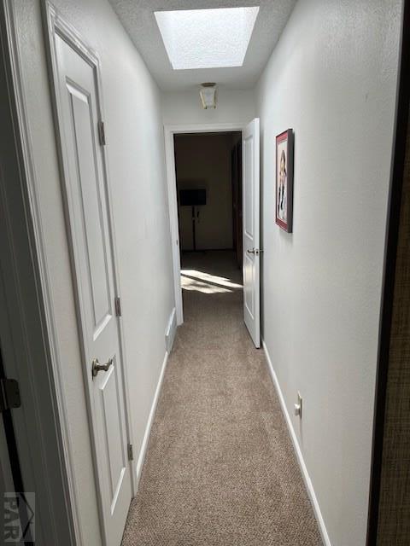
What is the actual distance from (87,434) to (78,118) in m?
1.14

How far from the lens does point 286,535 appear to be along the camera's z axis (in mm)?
1753

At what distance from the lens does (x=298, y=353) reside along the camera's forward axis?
217 cm

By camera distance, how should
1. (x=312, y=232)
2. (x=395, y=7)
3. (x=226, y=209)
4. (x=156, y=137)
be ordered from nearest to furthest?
(x=395, y=7) → (x=312, y=232) → (x=156, y=137) → (x=226, y=209)

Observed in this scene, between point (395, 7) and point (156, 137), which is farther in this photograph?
point (156, 137)

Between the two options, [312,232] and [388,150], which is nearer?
[388,150]

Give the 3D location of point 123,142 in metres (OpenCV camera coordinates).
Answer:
(-0.44, -0.71, 2.10)

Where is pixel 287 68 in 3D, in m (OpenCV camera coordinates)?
(0.47, -1.17, 2.22)

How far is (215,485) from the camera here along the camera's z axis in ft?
6.78

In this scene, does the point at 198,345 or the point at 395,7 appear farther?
the point at 198,345

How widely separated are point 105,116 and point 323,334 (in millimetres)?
1365

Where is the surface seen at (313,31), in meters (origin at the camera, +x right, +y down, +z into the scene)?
(0.47, -1.04, 1.67)

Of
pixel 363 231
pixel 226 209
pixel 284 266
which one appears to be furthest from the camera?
pixel 226 209

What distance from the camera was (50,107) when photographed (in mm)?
1142

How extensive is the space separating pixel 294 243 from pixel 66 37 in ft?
4.80

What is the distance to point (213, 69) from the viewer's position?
3098 millimetres

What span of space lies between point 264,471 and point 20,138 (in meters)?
2.03

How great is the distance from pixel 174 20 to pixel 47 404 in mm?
2579

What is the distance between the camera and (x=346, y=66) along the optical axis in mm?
1274

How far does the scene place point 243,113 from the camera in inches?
153

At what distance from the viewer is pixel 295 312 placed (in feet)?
7.27

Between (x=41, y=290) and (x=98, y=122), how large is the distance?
3.01 feet

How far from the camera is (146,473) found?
7.17ft
